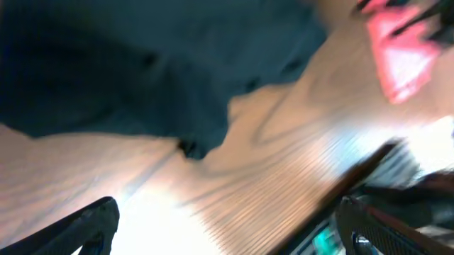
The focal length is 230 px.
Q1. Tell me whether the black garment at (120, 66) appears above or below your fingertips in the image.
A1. In the image, the black garment at (120, 66) is above the fingertips.

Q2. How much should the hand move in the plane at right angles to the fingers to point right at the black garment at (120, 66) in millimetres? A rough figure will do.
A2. The offset is 120 mm to the left and 21 mm up.

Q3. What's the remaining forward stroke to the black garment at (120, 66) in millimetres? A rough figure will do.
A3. It's 188 mm.

